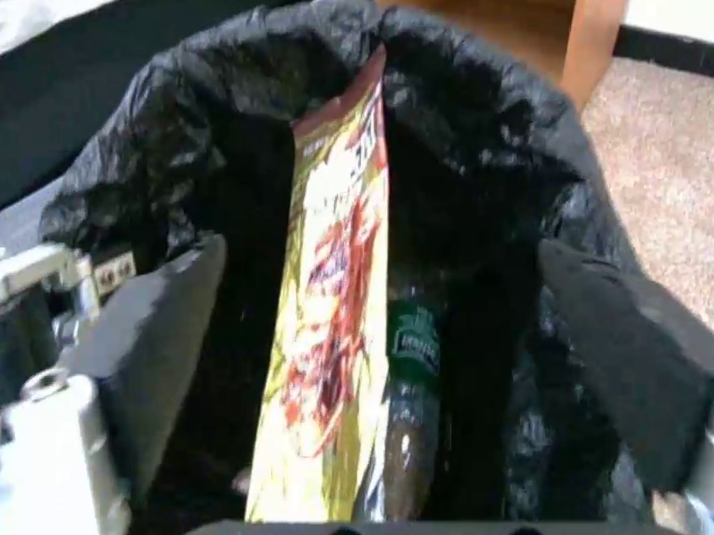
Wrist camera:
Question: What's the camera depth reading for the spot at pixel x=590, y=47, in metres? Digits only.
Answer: 0.723

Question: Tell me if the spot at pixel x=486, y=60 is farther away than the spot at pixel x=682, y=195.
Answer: nope

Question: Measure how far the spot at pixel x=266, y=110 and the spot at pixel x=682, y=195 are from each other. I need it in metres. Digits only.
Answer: 0.701

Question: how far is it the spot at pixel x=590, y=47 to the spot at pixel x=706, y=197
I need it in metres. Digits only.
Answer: 0.260

